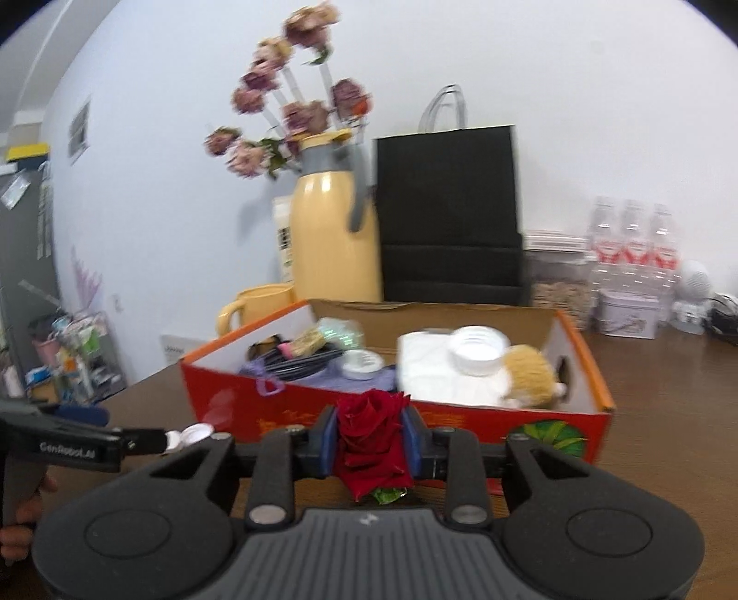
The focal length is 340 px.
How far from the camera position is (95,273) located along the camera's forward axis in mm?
1345

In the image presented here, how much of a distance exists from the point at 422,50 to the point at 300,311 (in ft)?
1.974

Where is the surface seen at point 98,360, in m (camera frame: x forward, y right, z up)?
(1.428, -1.471, -0.148)

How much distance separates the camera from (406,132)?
2.004 ft

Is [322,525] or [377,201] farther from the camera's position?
[377,201]

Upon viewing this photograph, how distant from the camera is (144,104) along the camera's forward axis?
0.889m

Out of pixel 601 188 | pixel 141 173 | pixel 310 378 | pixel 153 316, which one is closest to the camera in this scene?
pixel 310 378

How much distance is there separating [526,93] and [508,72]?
5.9 centimetres

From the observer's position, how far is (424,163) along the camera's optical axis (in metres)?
0.527

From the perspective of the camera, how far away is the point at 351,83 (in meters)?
0.451

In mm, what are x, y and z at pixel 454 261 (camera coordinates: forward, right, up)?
(552, 140, 118)

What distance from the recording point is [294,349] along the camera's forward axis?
1.033 ft

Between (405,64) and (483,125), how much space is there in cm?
21.8

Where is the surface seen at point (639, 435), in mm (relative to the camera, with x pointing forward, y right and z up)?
(222, 237, -90)

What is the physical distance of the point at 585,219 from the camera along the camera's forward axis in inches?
20.78

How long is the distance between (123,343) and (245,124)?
1.232 metres

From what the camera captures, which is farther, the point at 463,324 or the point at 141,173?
the point at 141,173

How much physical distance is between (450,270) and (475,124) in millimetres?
307

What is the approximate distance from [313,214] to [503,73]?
48.0cm

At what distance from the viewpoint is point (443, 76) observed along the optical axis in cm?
53.8

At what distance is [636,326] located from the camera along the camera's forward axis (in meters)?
0.425

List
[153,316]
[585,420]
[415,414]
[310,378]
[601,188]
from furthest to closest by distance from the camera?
[153,316] > [601,188] > [310,378] > [585,420] > [415,414]

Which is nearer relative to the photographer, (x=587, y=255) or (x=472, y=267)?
(x=587, y=255)
